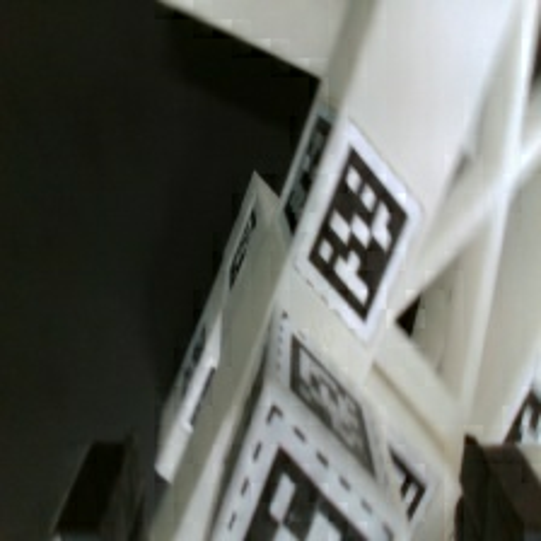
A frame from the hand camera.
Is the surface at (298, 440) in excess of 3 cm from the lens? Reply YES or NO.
YES
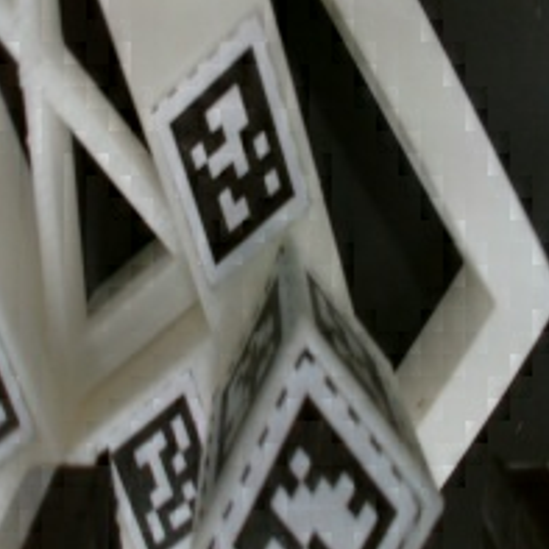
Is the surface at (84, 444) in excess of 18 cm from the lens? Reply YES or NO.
NO
